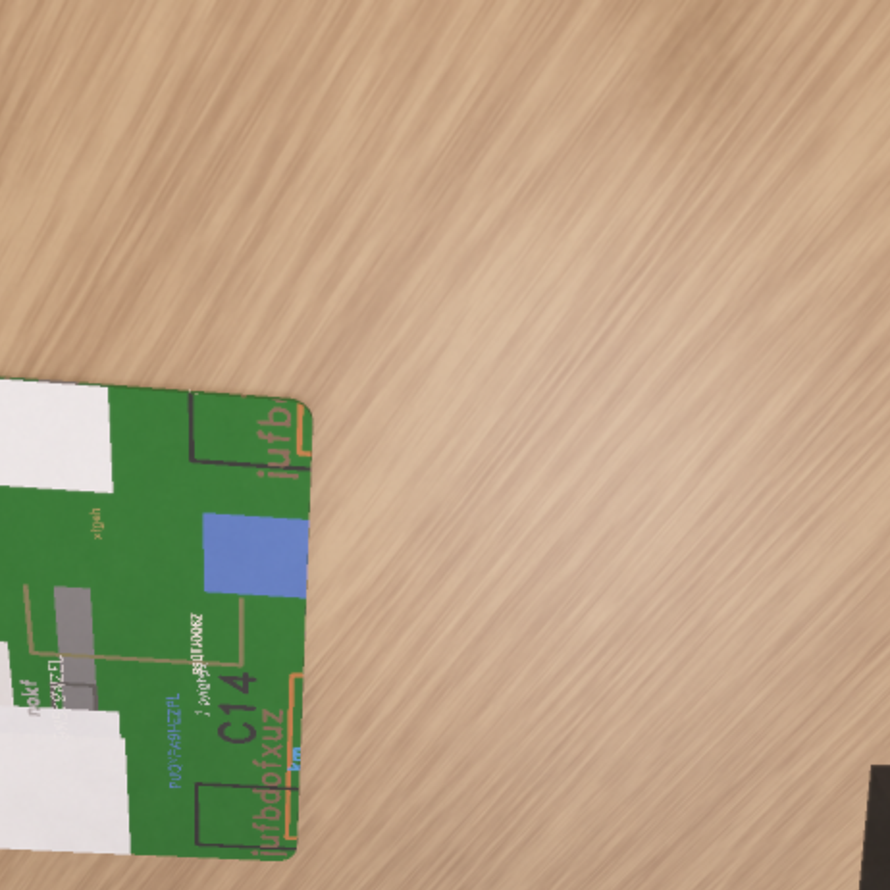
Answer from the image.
Query: Please report the distance between the fingertips and the card at (114, 609). [cm] Just the number.
Result: 9.2
Query: How much more forward travel do the fingers need to be level with the spot at (83, 698), in cm? Just the number.
Result: 7.8
Query: Forward distance along the tool axis, fingertips to the spot at (22, 316), in cm? Just the number.
Result: 6.9
